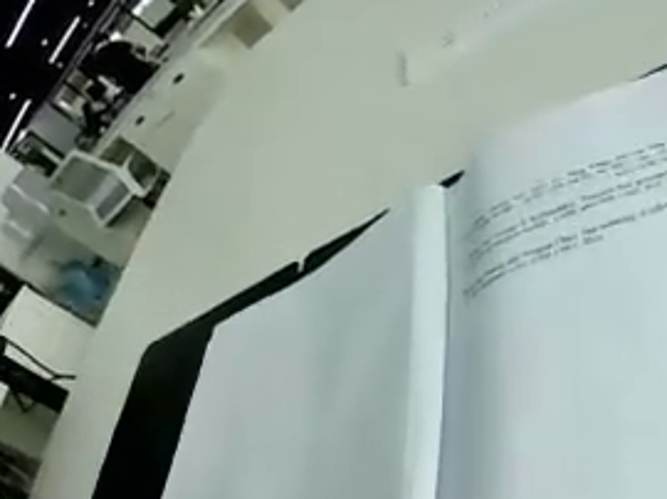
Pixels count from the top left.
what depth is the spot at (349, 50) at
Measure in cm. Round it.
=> 52 cm
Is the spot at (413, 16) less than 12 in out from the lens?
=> No
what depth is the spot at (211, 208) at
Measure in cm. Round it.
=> 52 cm
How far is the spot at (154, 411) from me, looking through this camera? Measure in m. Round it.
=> 0.34 m
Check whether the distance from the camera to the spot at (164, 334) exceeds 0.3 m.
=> Yes
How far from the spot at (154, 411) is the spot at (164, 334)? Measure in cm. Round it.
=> 9 cm
